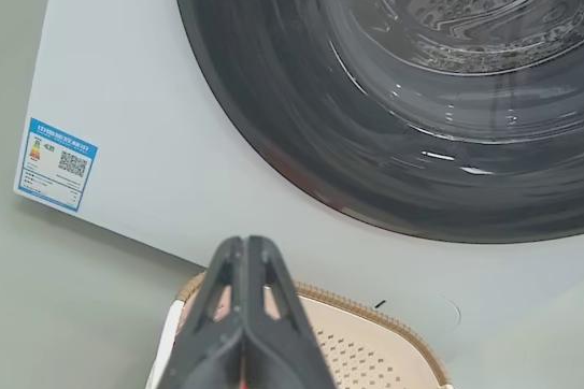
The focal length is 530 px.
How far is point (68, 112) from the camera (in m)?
0.495
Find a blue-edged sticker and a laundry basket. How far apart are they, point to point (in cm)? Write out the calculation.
Blue-edged sticker: pixel (59, 155), depth ≈ 53.5 cm
Laundry basket: pixel (380, 359), depth ≈ 54.8 cm
Difference in the image plane ≈ 39.3 cm
Depth difference = 54.8 - 53.5 = 1.3 cm
Straight-line distance = √(difference in the image plane² + depth difference²) = √(39.3² + 1.3²) = 39.3 cm
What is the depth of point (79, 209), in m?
0.583
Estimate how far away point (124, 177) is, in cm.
54.3
